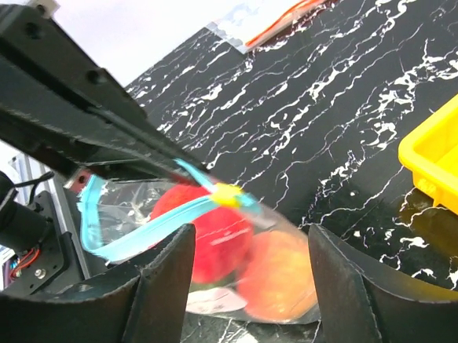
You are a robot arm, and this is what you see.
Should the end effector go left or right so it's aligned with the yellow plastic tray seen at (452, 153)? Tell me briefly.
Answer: right
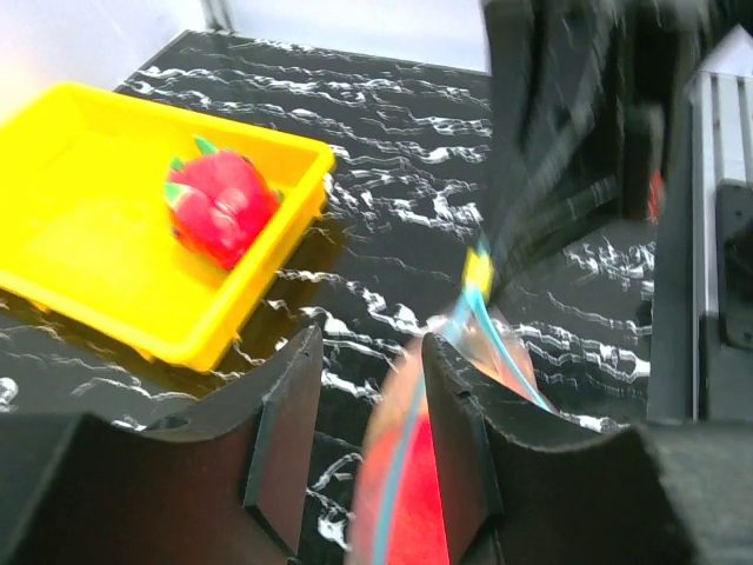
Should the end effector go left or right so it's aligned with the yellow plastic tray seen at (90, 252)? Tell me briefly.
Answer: left
